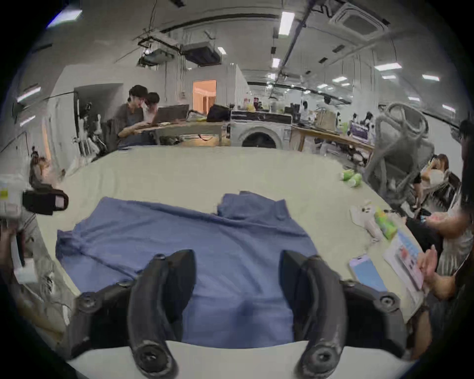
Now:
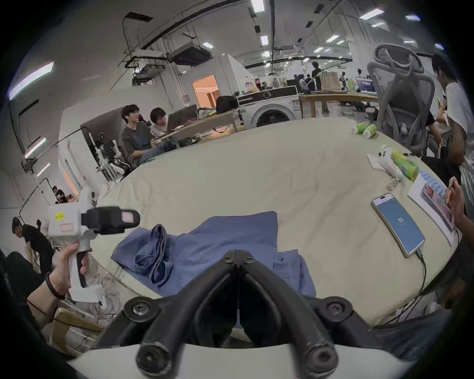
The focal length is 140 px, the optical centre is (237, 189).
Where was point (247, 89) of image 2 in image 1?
[243, 105]
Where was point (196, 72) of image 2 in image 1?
[201, 72]
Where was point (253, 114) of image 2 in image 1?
[242, 132]
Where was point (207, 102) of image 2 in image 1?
[200, 105]
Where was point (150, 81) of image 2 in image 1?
[154, 67]
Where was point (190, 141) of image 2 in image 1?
[172, 140]
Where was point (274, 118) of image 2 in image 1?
[261, 141]
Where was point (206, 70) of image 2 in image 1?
[210, 74]
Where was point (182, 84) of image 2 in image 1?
[183, 80]
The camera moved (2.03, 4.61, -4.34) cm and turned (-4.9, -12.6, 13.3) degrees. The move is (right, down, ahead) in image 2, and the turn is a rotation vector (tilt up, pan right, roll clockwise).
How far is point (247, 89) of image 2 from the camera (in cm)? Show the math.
Match in image 1: (243, 105)
Lens distortion: too large to triangulate
Estimated depth ~ 125.0 cm
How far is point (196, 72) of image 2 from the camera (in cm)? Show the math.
Match in image 1: (201, 72)
Lens distortion: too large to triangulate
Estimated depth ~ 452.3 cm
